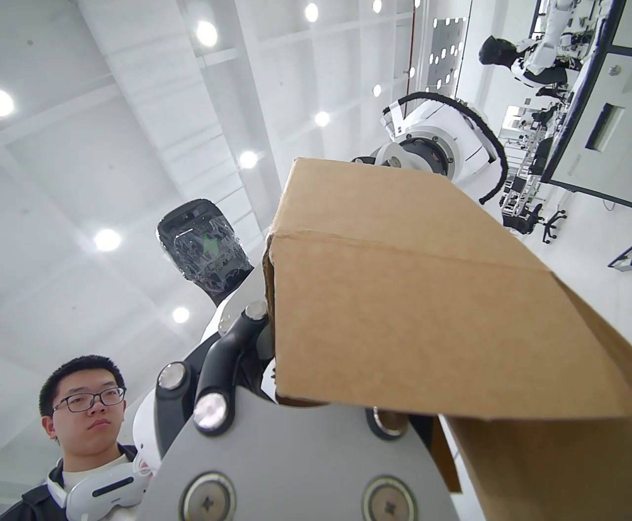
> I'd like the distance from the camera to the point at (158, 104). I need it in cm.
The depth is 313.1cm.
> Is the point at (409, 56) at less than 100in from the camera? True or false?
false
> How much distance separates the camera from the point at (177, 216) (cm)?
Roughly 51.0cm from the viewpoint.
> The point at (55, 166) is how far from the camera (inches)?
107.8in from the camera.
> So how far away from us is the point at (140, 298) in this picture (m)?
It's 3.645m away.
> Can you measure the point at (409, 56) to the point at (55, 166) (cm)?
I'd say 739.7cm.
